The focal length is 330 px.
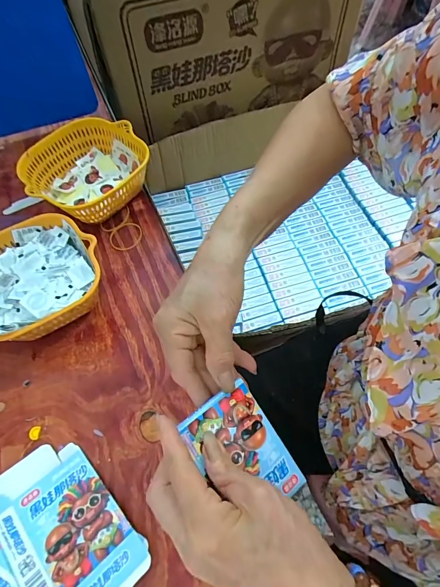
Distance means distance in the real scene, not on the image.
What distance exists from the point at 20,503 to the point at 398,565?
353 mm

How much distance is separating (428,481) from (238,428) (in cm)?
14.3

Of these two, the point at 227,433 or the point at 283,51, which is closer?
the point at 227,433

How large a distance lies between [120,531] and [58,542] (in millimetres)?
50

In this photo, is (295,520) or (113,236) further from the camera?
(113,236)

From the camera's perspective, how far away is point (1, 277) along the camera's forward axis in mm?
376

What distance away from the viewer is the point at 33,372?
366mm

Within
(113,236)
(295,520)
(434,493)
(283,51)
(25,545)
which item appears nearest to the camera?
(295,520)

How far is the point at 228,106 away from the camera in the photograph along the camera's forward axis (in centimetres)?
74.4

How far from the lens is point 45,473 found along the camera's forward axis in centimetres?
31.1

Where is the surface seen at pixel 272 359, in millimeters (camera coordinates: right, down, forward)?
(80, 101, 511)

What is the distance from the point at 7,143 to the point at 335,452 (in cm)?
65.8

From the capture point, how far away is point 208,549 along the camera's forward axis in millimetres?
180

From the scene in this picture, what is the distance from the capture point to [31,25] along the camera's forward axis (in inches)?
18.55

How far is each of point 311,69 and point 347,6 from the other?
0.12 m

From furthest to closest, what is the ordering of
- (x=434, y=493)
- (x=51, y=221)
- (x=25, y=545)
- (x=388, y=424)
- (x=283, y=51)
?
(x=283, y=51) > (x=51, y=221) > (x=25, y=545) > (x=434, y=493) > (x=388, y=424)

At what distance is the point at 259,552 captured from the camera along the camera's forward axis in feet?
0.59

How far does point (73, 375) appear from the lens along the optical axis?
1.193ft

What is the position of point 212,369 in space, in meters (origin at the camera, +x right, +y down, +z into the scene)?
(-0.006, 0.059, 0.260)

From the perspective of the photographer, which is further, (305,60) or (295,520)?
(305,60)

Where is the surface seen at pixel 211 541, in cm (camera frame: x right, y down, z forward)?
(-0.5, 13.4, 18.0)

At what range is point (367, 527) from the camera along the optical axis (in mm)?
340

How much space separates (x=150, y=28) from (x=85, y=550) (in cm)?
71.1
